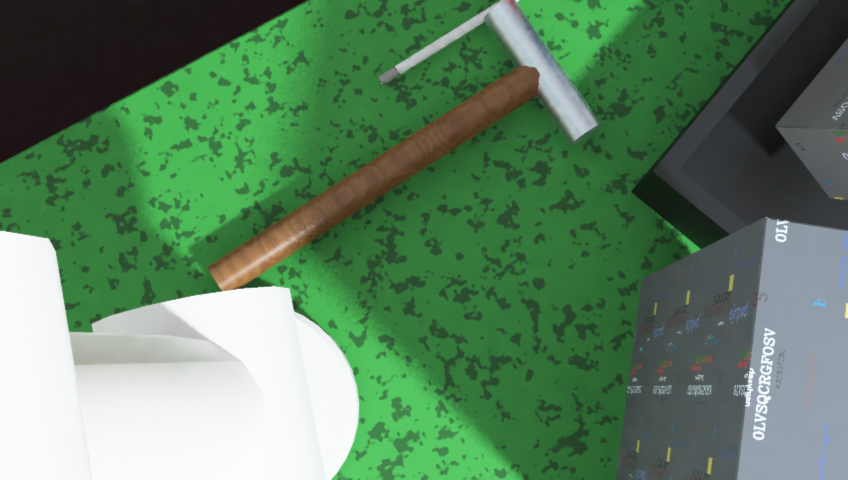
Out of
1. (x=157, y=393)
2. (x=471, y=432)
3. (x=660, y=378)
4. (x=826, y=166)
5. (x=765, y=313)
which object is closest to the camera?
(x=157, y=393)

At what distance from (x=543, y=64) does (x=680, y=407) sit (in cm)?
27.8

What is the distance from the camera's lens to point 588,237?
0.782 m

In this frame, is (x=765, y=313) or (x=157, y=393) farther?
(x=765, y=313)

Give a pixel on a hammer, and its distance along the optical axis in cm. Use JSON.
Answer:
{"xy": [424, 147], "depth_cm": 76.4}

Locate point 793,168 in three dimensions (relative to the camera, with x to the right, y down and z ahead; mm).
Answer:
(263, -51, 786)

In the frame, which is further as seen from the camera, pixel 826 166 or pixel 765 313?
pixel 826 166

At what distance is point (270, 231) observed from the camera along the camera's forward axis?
0.759m

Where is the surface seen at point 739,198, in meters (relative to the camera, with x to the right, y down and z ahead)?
(0.224, -0.029, 0.783)

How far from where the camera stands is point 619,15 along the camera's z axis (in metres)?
0.804

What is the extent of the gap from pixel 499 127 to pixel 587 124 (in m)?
0.065

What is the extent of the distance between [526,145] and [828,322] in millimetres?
335

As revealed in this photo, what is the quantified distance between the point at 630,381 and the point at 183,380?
0.383 metres

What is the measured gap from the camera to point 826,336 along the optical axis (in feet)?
1.606

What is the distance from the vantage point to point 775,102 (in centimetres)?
79.2

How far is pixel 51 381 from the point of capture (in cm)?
32.5

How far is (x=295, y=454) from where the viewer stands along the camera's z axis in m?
0.569

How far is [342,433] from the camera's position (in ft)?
2.392
